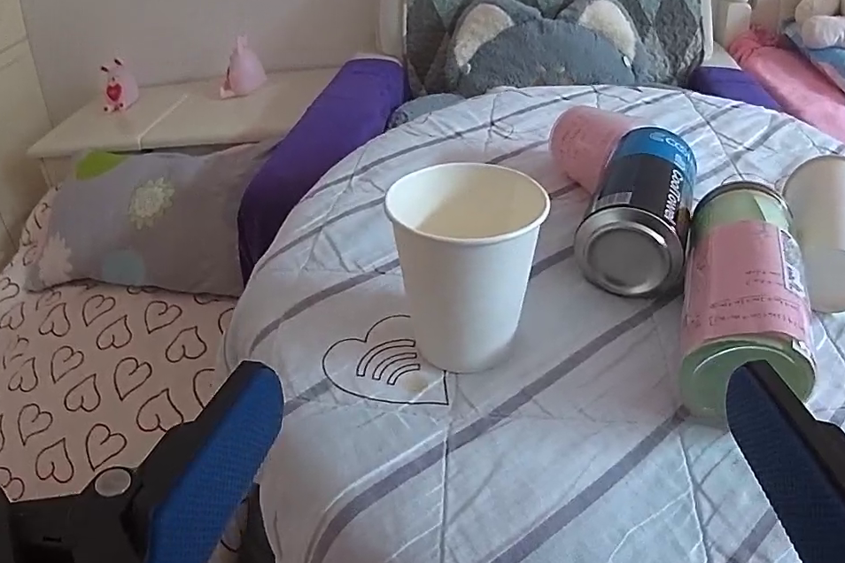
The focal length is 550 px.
To grasp the white paper cup, what opening width is needed? In centimeters, please. Approx. 6.1cm.
For my depth test, please say which of the blue-and-black can located at (638, 222) and the striped round cushion is the farther object. The blue-and-black can.
The heart-print bed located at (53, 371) is how far from the pink-and-green can located at (746, 293)? In centimeters, please. Approx. 111.7cm.
For this image, determine the depth of the heart-print bed. In centimeters, please. Approx. 74.0cm.
From end to end, how long is the white paper cup? In centimeters, please. Approx. 10.1cm.
What's the range from the camera to the white paper cup? In centimeters, please. Approx. 22.8cm.
